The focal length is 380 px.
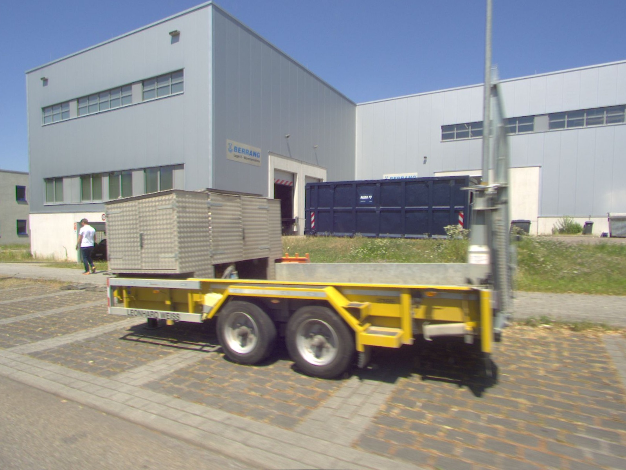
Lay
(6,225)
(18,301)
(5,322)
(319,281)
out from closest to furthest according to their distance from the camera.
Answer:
(319,281) < (5,322) < (18,301) < (6,225)

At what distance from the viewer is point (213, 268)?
17.7 feet

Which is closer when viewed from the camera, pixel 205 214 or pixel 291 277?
pixel 205 214

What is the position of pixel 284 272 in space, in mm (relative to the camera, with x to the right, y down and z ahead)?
(-516, 638, 6823)

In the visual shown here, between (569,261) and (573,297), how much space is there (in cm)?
336

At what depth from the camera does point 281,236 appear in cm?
702

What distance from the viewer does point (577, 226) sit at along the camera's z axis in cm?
2629

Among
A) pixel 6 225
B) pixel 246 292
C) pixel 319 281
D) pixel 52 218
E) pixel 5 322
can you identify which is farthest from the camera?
pixel 6 225

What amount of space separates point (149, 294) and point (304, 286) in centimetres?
239

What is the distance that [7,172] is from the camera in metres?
39.2

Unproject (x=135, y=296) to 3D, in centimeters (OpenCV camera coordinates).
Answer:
(-256, 85, 549)

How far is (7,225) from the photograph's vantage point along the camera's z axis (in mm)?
39242

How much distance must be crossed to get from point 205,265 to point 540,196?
2932 cm

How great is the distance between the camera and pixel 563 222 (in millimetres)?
27520

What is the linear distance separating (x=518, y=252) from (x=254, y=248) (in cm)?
399

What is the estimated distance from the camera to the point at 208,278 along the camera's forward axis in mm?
5200

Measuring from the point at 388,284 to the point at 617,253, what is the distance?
794 centimetres

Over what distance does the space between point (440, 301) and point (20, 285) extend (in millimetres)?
13112

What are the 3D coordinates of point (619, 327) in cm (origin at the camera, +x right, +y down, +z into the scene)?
(412, 120, 520)

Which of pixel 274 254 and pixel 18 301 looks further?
pixel 18 301

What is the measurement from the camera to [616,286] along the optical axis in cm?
775

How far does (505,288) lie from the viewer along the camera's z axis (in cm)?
332

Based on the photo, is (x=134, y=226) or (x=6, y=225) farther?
(x=6, y=225)
